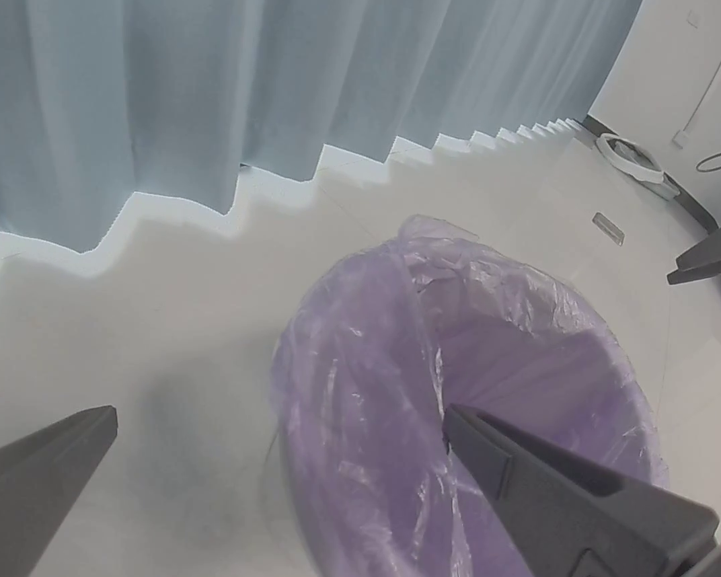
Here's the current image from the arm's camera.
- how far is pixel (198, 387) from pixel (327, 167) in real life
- Around 49.7 cm, point to point.
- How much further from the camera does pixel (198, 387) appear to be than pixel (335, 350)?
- Roughly 18.7 cm farther from the camera.
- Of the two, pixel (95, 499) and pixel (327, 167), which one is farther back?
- Pixel (327, 167) is further.
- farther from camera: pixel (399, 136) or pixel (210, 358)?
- Looks like pixel (399, 136).
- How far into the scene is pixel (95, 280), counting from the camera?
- The camera is 35.7 cm from pixel (95, 280).
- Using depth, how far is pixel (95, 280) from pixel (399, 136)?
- Close to 72.0 cm.
